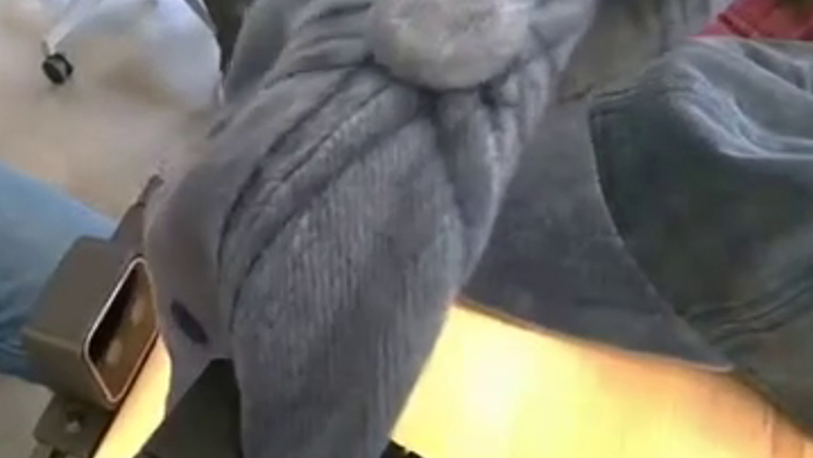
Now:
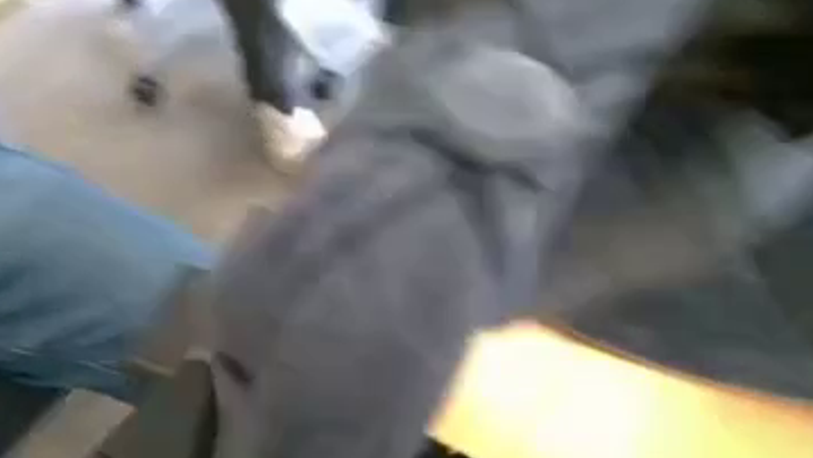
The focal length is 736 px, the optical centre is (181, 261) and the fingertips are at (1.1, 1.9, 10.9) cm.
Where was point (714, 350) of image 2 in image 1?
[585, 311]
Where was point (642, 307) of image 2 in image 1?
[526, 273]
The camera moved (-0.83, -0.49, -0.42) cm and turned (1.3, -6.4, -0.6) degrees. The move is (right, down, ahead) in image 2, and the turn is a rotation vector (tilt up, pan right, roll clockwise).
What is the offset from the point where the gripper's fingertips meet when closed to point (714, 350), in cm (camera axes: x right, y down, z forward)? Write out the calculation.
Same point in image 1: (585, 311)
Lens distortion: small, but the parallax is too slight for a reliable depth
Estimated depth: about 25.3 cm
Right of the camera: about 18.6 cm
Down from the camera: about 3.1 cm
Offset = (right, down, depth) - fingertips = (18.6, 3.1, 25.3) - (1.1, 1.9, 10.9) = (17.5, 1.2, 14.4) cm
Is that point where the fingertips would close? no
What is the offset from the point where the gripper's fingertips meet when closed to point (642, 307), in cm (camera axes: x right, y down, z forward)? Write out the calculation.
Same point in image 1: (526, 273)
Lens distortion: small, but the parallax is too slight for a reliable depth
Estimated depth: about 26.1 cm
Right of the camera: about 16.5 cm
Down from the camera: about 1.6 cm
Offset = (right, down, depth) - fingertips = (16.5, 1.6, 26.1) - (1.1, 1.9, 10.9) = (15.4, -0.3, 15.2) cm
Is that point where the fingertips would close? no
